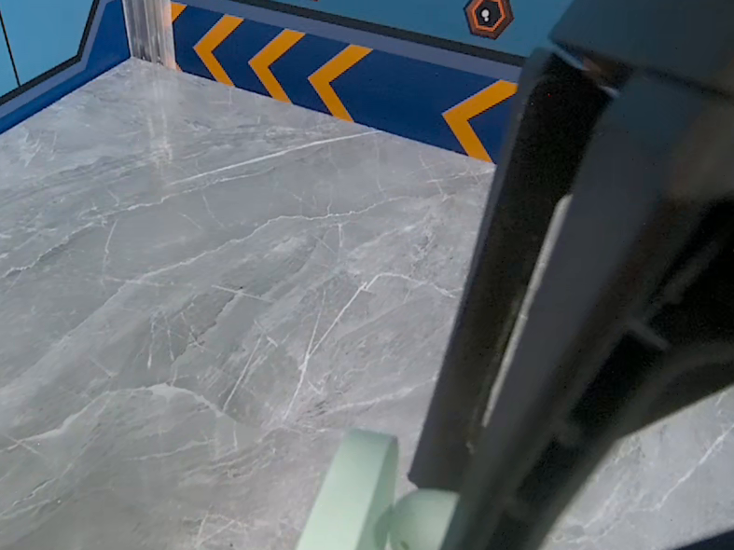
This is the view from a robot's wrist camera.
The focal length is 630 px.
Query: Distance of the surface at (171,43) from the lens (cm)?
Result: 78 cm
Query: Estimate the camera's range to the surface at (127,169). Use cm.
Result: 58 cm
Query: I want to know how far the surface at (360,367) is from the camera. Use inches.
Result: 17 in
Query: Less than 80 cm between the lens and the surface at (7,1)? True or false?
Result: true
